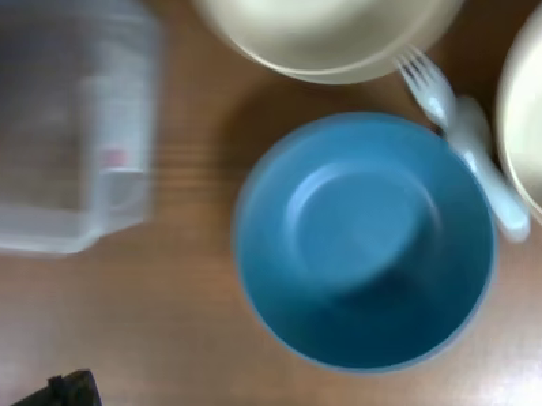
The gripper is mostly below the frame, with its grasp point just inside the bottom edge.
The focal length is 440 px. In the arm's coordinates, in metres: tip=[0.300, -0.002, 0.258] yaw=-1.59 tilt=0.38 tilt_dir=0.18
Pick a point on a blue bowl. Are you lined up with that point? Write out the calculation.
Blue bowl: pixel (364, 235)
Spot straight below the gripper: (339, 258)
Error right in the picture ≈ 0.019 m
Error up in the picture ≈ 0.019 m
Picture right, in the arm's axes = (cos(yaw), sin(yaw)) = (cos(-1.59), sin(-1.59)) = (-0.019, -1.000)
Picture up, in the arm's axes = (-sin(yaw), cos(yaw)) = (1.000, -0.019)
Move = error right * picture right + error up * picture up = 0.019 * (-0.019, -1.000) + 0.019 * (1.000, -0.019) = (0.019, -0.019) m
New position = tip + move = (0.300, -0.002) + (0.019, -0.019) = (0.319, -0.021) m
Length of the move = sqrt(0.019^2 + (-0.019)^2) = 0.027 m
Lined up (within 0.02 m)? 0.027 >= 0.02, so no
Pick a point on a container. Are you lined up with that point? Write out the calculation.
Container: pixel (40, 78)
Spot straight below the gripper: (339, 258)
Error right in the picture ≈ -0.256 m
Error up in the picture ≈ 0.148 m
Picture right, in the arm's axes = (cos(yaw), sin(yaw)) = (cos(-1.59), sin(-1.59)) = (-0.019, -1.000)
Picture up, in the arm's axes = (-sin(yaw), cos(yaw)) = (1.000, -0.019)
Move = error right * picture right + error up * picture up = -0.256 * (-0.019, -1.000) + 0.148 * (1.000, -0.019) = (0.153, 0.253) m
New position = tip + move = (0.300, -0.002) + (0.153, 0.253) = (0.453, 0.251) m
Length of the move = sqrt(0.153^2 + 0.253^2) = 0.296 m
Lined up (within 0.02 m)? 0.296 >= 0.02, so no
